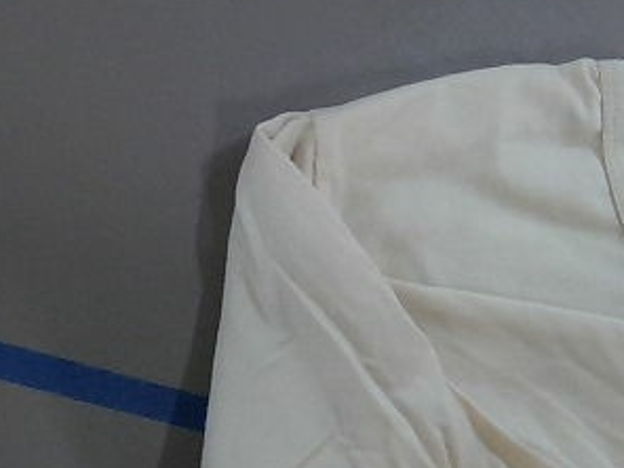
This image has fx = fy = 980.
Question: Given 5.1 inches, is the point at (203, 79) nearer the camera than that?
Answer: no

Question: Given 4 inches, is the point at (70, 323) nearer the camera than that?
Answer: no

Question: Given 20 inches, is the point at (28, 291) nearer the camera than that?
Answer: yes

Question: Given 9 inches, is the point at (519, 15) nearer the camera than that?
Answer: no

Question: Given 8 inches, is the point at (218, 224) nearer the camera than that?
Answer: no

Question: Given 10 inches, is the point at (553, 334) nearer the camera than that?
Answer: no

